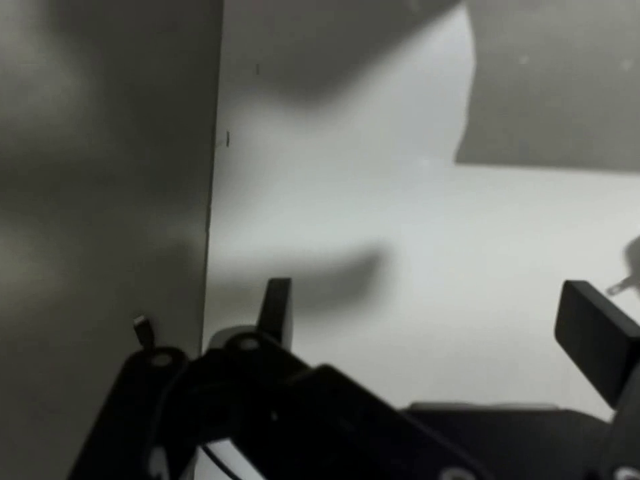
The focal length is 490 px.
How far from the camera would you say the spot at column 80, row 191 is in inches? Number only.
10.0

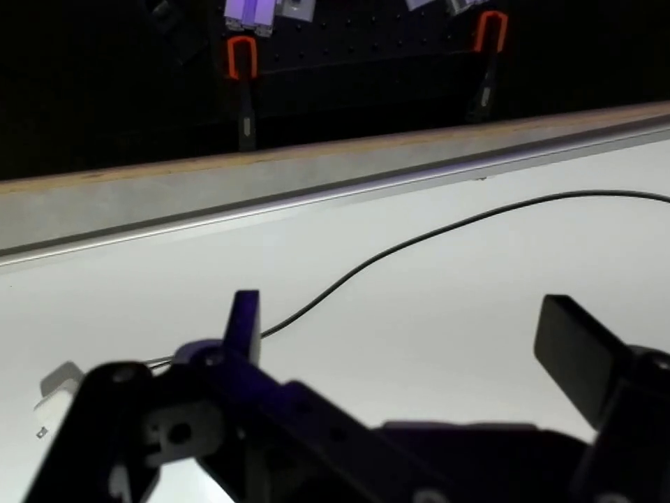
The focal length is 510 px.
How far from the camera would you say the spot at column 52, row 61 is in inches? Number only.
19.4

